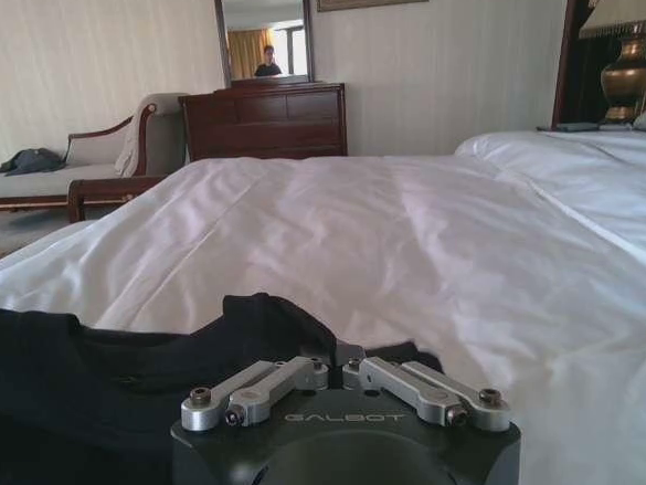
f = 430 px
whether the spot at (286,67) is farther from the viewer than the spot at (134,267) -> yes
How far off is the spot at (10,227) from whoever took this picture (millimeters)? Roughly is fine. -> 3329 mm
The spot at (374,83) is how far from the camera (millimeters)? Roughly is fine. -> 3388 mm
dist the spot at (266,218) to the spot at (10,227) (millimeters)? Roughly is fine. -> 3391 mm
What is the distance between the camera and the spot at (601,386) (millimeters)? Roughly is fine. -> 364 mm
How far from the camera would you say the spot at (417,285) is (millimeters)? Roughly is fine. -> 598 mm
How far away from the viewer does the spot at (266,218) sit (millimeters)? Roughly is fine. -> 900 mm
